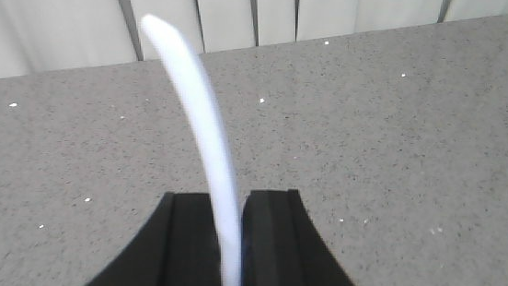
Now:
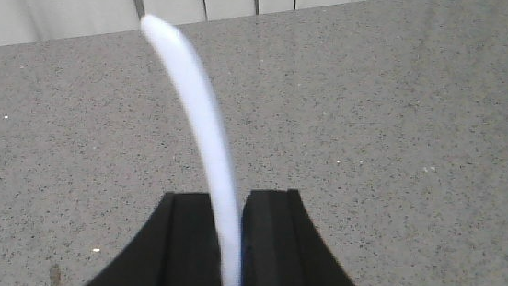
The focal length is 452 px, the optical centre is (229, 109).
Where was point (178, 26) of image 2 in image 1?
hidden
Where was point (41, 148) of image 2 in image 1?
[31, 200]
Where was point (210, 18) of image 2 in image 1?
[208, 51]
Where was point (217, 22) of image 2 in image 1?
[216, 54]
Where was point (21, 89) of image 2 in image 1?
[12, 130]
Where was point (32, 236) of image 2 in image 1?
out of view
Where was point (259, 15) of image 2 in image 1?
[258, 47]
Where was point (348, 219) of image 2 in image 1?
hidden
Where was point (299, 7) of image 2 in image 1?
[300, 39]
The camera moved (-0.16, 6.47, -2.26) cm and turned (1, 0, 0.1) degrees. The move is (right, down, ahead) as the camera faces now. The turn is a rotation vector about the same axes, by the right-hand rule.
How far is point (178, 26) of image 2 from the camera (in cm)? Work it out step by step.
Match in image 1: hidden, so can't triangulate
Estimated depth ≈ 70.0 cm
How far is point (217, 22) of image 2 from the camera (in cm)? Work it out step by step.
Match in image 1: (216, 54)
Lens distortion: small
Without the rotation = (216, 54) rotated by (-1, 0, -0.1) degrees = (216, 62)
Shift in y = 62 − 22 = 40 px
Pixels from centre = 62 − 109 = -47 px
Depth = (focal length × move down − pixels from centre × move ahead) ÷ shift = (452 × 6.47 − (-47) × (-2.26)) ÷ 40 = (2924.44 − 106.22) ÷ 40 = 2818.22 ÷ 40 = 70.5 cm
